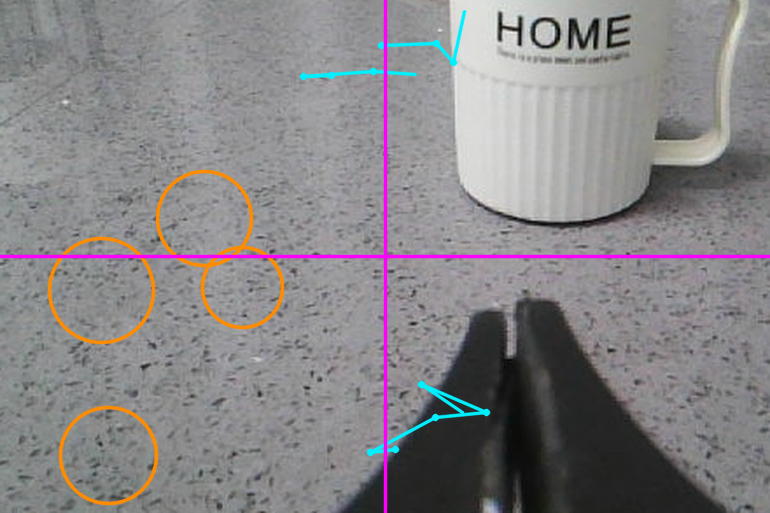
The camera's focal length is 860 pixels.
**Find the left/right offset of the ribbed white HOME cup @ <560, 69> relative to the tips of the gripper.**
Approximately 1.3 centimetres to the right.

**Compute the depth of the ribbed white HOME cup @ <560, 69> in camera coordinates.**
The ribbed white HOME cup @ <560, 69> sits about 28.4 centimetres away.

